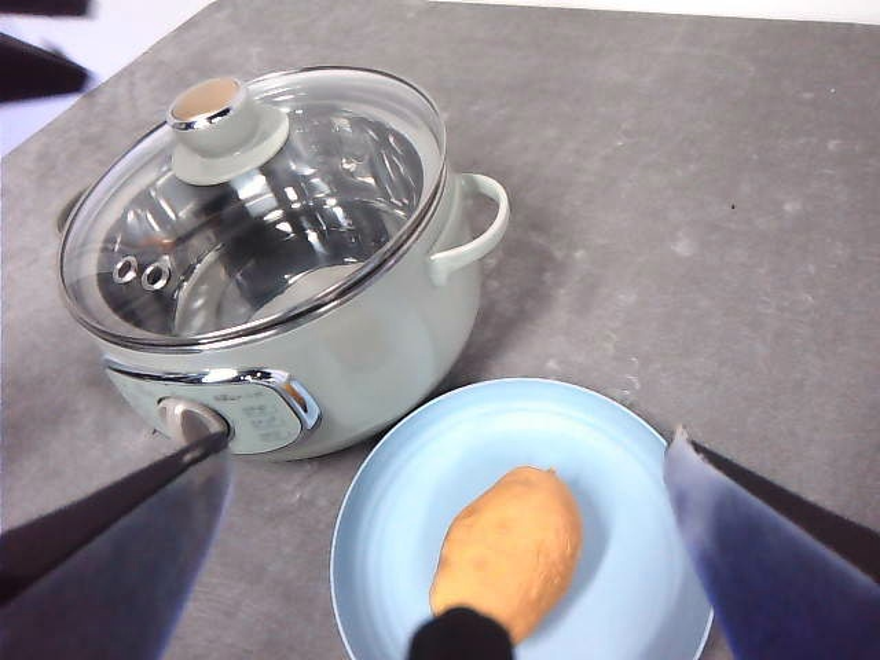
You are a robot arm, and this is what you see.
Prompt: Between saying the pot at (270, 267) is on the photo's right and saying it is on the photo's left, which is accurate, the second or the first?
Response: the second

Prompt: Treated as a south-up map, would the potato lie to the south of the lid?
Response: no

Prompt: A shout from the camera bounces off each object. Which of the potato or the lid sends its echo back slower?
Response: the lid

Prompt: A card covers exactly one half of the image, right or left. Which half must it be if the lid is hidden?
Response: left

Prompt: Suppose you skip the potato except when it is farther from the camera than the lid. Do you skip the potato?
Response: yes

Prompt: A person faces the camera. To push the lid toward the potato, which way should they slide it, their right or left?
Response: left

